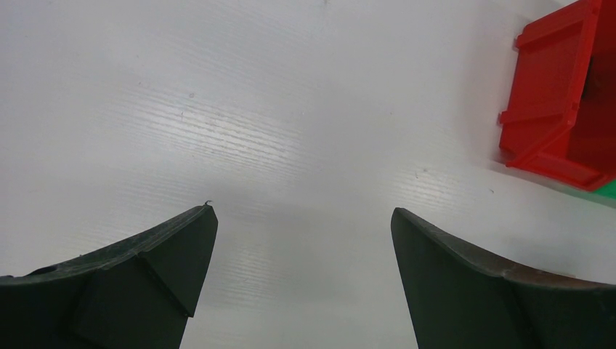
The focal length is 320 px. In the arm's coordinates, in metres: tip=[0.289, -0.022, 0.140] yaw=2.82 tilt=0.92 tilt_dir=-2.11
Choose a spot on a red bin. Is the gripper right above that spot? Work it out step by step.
Red bin: at (558, 115)
Spot straight below the gripper: (267, 197)
Error right in the image ≈ 0.247 m
Error up in the image ≈ 0.072 m
Image right, in the arm's axes = (cos(yaw), sin(yaw)) = (cos(2.82), sin(2.82)) = (-0.949, 0.316)
Image up, in the arm's axes = (-sin(yaw), cos(yaw)) = (-0.316, -0.949)
Move = error right × image right + error up × image up = 0.247 × (-0.949, 0.316) + 0.072 × (-0.316, -0.949) = (-0.257, 0.010) m
Goal = tip + move = (0.289, -0.022) + (-0.257, 0.010) = (0.032, -0.012) m
Length of the move = √((-0.257)² + 0.010²) = 0.257 m
Lined up (within 0.02 m)? 0.257 ≥ 0.02, so no
